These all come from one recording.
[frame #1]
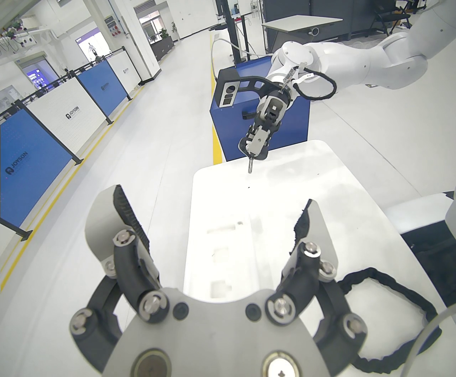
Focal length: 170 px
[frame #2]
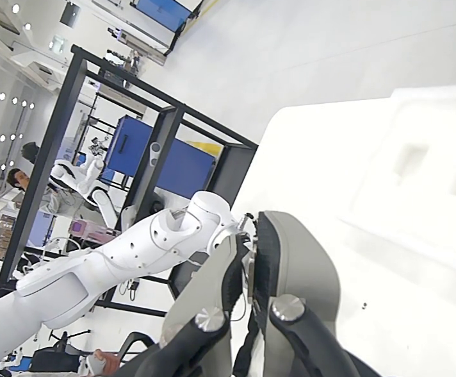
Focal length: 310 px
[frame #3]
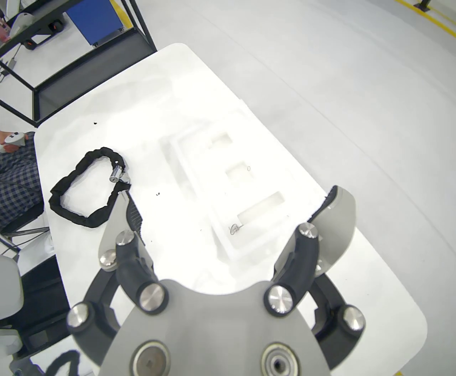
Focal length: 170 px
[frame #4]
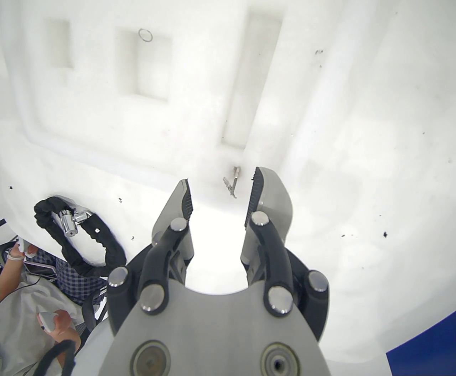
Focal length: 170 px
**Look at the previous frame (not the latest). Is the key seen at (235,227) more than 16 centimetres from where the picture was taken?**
yes

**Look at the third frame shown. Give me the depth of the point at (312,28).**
about 128 centimetres

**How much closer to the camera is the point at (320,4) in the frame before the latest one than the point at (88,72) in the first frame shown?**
202 centimetres

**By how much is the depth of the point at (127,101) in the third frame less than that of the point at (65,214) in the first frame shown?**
150 centimetres

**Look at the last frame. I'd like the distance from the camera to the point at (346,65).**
about 10 centimetres

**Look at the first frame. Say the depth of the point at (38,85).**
about 391 centimetres

